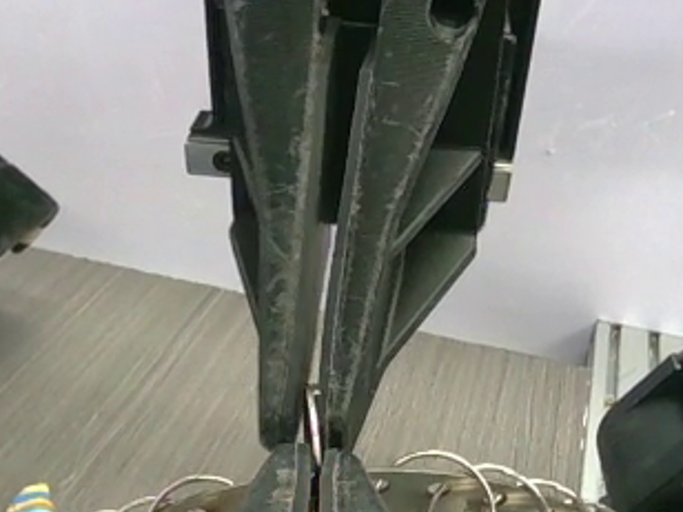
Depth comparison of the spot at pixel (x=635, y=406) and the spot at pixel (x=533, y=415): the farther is the spot at pixel (x=533, y=415).
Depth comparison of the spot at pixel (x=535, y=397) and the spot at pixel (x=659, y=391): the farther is the spot at pixel (x=535, y=397).
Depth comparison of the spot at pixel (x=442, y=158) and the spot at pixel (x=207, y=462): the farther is the spot at pixel (x=207, y=462).
